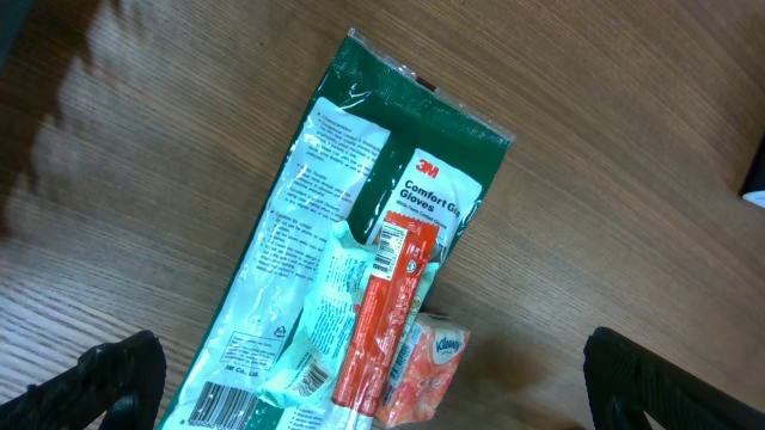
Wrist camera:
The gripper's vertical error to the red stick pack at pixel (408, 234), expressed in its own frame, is 1.5in down.
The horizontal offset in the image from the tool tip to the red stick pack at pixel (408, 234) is 0.6in right.
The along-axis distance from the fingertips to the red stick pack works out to 5.2in.
